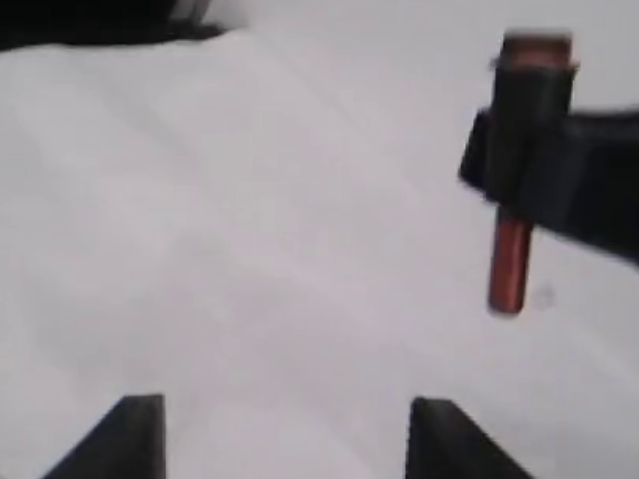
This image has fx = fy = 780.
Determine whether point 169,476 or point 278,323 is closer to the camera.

Point 169,476.

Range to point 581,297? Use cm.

Approximately 69.3 cm.

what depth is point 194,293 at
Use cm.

Approximately 51.5 cm.

